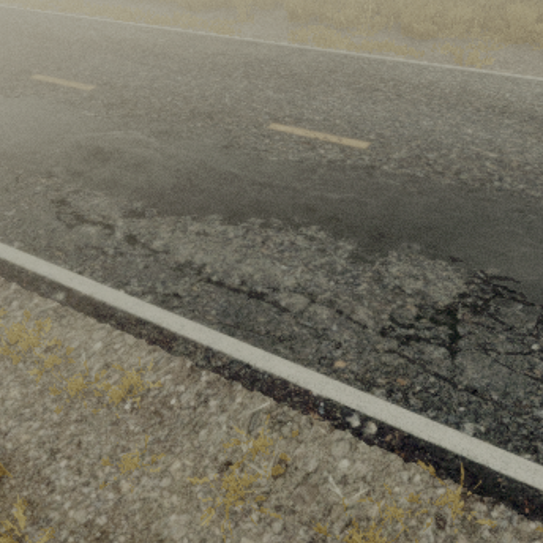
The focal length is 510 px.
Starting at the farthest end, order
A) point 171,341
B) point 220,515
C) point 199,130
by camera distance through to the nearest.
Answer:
point 199,130 > point 171,341 > point 220,515

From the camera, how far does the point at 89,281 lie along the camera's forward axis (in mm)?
5139

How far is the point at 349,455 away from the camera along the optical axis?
354 cm

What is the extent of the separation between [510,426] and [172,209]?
4.18 metres

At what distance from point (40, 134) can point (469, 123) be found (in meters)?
6.09

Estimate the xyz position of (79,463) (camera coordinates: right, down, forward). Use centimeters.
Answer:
(-143, 145, 373)

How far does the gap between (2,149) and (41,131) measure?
24.1 inches

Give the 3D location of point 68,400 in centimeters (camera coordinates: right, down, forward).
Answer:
(-166, 107, 415)

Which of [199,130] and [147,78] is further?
[147,78]

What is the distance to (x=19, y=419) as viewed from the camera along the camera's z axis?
13.4ft

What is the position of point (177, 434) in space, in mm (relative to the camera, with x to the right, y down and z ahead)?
(-721, 1275, 3838)

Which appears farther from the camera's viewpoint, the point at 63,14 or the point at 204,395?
the point at 63,14

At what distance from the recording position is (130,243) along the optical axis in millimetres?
5523

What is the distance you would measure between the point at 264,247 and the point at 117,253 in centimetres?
155

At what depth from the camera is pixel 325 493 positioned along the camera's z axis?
11.0 ft

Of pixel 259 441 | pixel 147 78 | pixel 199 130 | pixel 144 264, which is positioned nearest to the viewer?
pixel 259 441

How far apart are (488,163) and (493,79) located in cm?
309

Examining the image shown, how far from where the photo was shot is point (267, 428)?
3.79 m

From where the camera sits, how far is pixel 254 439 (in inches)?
147

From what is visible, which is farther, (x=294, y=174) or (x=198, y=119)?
(x=198, y=119)

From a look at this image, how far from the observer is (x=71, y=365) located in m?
4.48

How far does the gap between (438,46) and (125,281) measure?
8.53 meters

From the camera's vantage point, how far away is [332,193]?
19.3 ft
